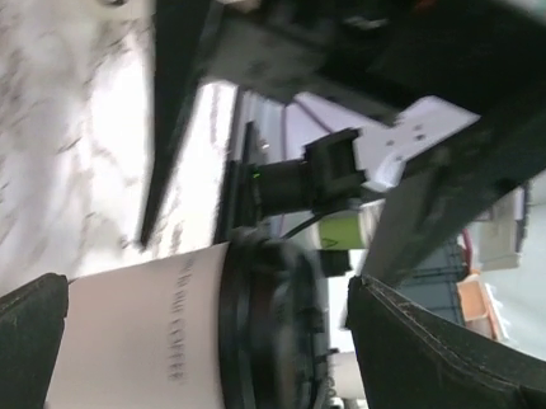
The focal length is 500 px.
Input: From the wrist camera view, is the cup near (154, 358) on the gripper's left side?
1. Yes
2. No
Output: 1
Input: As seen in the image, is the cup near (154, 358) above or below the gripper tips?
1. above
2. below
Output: 2
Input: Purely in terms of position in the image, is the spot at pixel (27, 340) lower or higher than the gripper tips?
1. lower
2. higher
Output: 1
